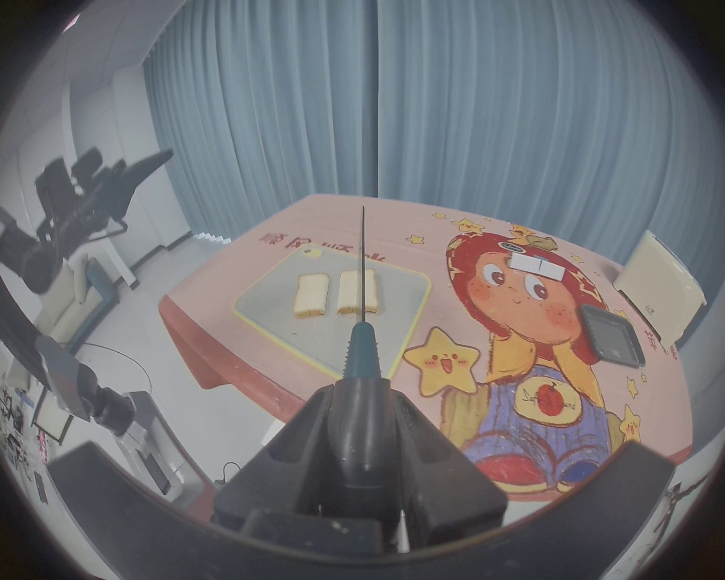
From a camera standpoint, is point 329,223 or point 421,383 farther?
point 329,223

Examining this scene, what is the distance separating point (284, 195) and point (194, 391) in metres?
1.483

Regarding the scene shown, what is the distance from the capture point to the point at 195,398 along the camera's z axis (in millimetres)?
840

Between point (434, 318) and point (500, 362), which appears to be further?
point (434, 318)

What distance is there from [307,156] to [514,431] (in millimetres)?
1443

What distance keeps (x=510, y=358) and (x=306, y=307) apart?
0.260 meters

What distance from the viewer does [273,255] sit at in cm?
37.0

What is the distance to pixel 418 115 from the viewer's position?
0.705 m

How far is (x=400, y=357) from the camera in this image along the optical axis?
0.673 ft

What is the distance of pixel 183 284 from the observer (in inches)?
12.73

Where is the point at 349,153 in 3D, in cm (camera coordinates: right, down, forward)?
(-7.4, -76.4, 96.2)

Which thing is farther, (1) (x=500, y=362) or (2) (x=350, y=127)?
(2) (x=350, y=127)

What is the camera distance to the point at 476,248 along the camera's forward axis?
359 millimetres

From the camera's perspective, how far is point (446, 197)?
937 mm

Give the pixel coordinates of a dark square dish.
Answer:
(610,334)

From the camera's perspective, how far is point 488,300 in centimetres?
25.9

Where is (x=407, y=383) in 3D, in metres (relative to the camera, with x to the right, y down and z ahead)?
(0.046, 0.095, 0.186)

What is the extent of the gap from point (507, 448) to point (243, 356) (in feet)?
0.991
